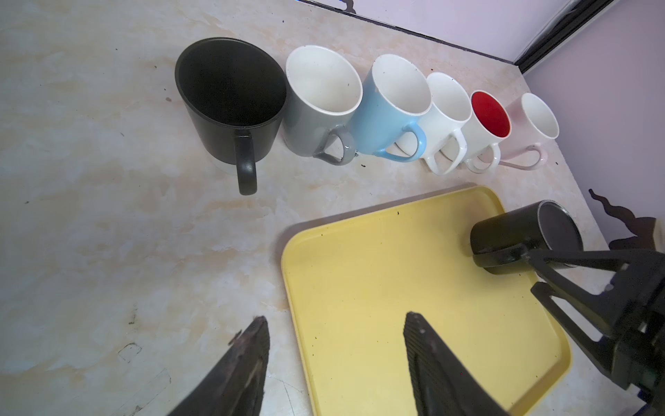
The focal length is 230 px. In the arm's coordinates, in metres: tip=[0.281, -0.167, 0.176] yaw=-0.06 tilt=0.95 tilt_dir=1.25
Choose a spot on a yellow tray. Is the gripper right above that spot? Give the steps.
Yellow tray: pixel (384, 263)
Spot straight below the gripper: (280, 320)
Error right in the image ≈ 0.125 m
Error up in the image ≈ 0.060 m
Image right, in the arm's axes = (cos(yaw), sin(yaw)) = (cos(-0.06), sin(-0.06)) = (0.998, -0.060)
Image up, in the arm's axes = (-sin(yaw), cos(yaw)) = (0.060, 0.998)
Move = error right · image right + error up · image up = 0.125 · (0.998, -0.060) + 0.060 · (0.060, 0.998) = (0.128, 0.052) m
Goal = tip + move = (0.281, -0.167) + (0.128, 0.052) = (0.409, -0.115) m
Length of the move = √(0.128² + 0.052²) = 0.138 m
Lined up (within 0.02 m)? 0.138 ≥ 0.02, so no
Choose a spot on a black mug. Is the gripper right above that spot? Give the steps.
Black mug: pixel (232, 83)
Spot straight below the gripper: (280, 320)
Error right in the image ≈ -0.077 m
Error up in the image ≈ 0.206 m
Image right, in the arm's axes = (cos(yaw), sin(yaw)) = (cos(-0.06), sin(-0.06)) = (0.998, -0.060)
Image up, in the arm's axes = (-sin(yaw), cos(yaw)) = (0.060, 0.998)
Move = error right · image right + error up · image up = -0.077 · (0.998, -0.060) + 0.206 · (0.060, 0.998) = (-0.064, 0.210) m
Goal = tip + move = (0.281, -0.167) + (-0.064, 0.210) = (0.217, 0.043) m
Length of the move = √((-0.064)² + 0.210²) = 0.220 m
Lined up (within 0.02 m)? 0.220 ≥ 0.02, so no
